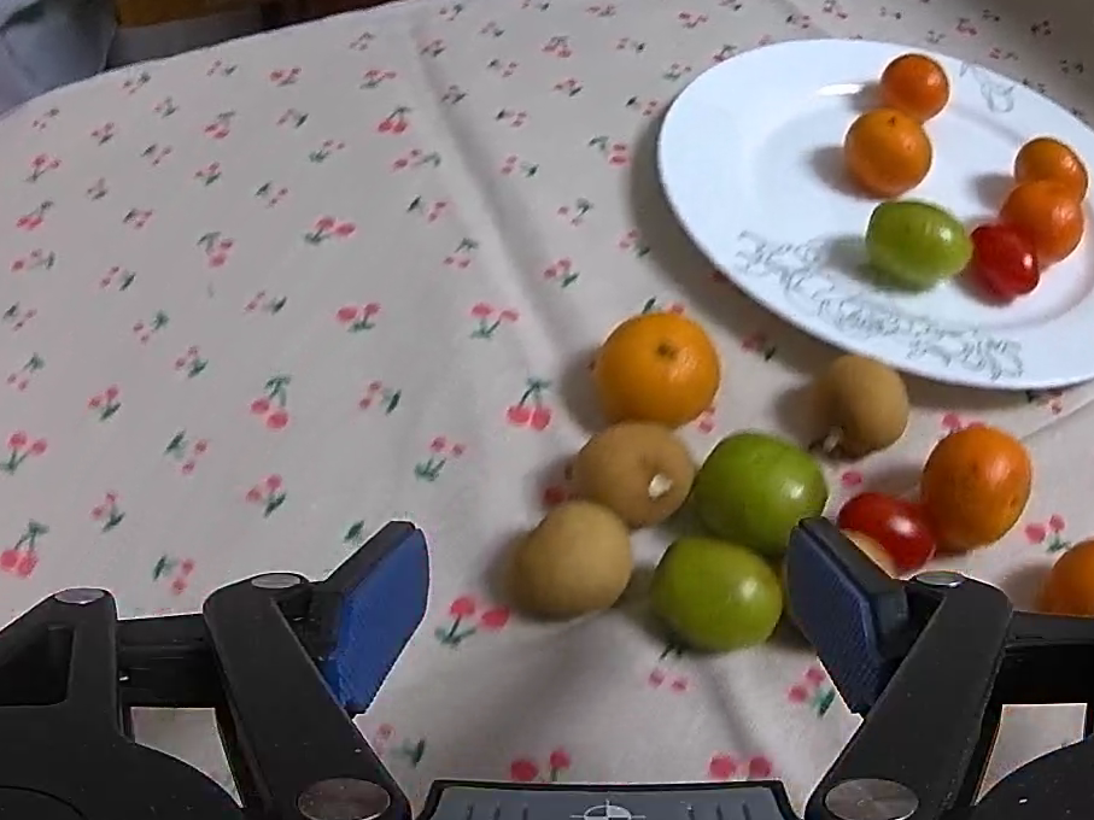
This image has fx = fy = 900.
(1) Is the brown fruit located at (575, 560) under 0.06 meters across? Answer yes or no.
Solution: yes
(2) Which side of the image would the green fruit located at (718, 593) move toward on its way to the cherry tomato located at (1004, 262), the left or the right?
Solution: right
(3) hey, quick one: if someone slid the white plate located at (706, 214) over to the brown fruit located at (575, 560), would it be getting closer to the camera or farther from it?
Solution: closer
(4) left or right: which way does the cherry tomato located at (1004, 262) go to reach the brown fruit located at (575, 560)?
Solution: left
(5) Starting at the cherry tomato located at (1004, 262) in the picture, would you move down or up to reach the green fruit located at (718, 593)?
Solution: down
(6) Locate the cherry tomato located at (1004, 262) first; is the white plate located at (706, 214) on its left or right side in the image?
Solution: left
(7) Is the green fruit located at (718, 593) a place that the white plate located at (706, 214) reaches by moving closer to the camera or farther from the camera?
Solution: closer
